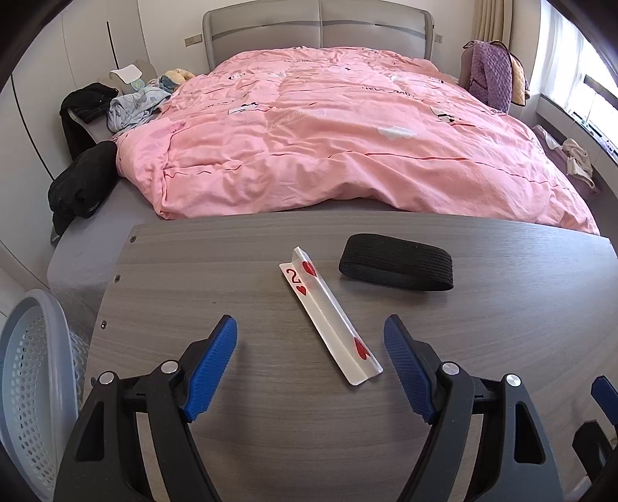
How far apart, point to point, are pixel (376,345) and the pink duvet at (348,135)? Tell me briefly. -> Somewhere around 40.8 cm.
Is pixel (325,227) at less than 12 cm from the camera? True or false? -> False.
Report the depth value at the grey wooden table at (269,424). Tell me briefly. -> The grey wooden table at (269,424) sits about 10.2 cm away.
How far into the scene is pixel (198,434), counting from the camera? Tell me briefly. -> Approximately 9.6 cm.
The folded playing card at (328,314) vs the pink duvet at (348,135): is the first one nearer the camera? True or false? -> True.
